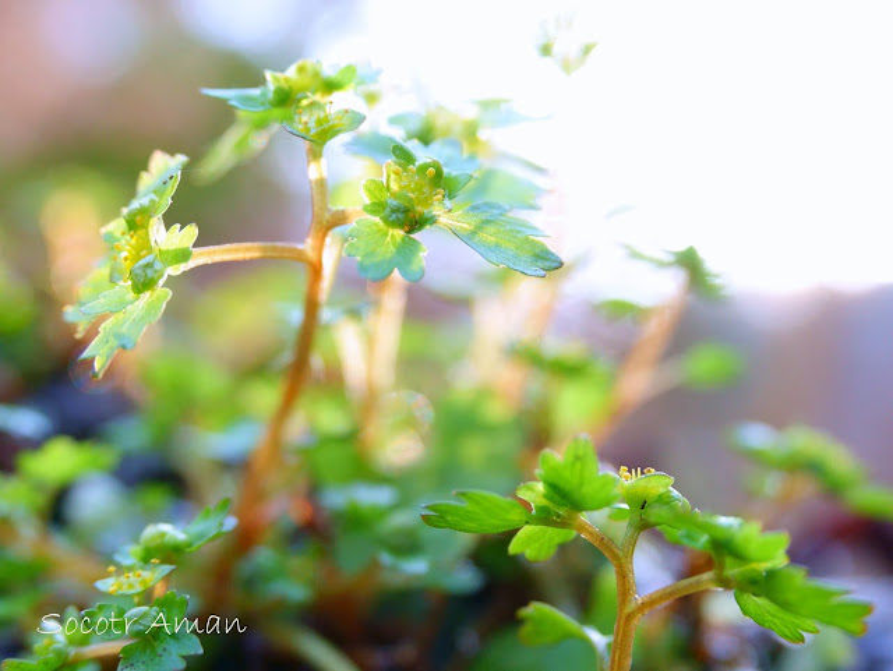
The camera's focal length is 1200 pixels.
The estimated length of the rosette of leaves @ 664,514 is 3.3 centimetres.
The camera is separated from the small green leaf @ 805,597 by 8.4 centimetres.
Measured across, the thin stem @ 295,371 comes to 0.2 centimetres.
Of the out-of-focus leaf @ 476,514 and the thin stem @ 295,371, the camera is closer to the out-of-focus leaf.
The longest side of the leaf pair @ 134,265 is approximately 1.9 centimetres.
